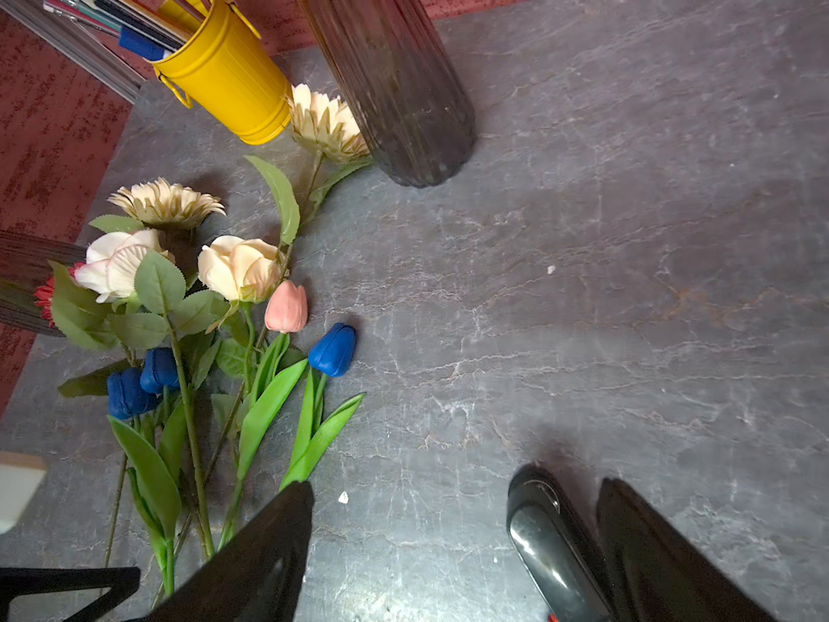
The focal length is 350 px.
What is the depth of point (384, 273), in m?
0.330
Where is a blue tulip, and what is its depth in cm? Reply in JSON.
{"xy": [330, 357], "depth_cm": 29.0}
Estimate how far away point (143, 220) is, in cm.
37.8
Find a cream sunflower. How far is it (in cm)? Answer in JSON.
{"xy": [168, 206], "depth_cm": 37.9}
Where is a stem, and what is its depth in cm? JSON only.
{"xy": [174, 344], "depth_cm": 34.2}
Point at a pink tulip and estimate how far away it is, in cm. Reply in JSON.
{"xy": [285, 318], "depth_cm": 31.8}
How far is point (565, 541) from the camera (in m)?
0.184
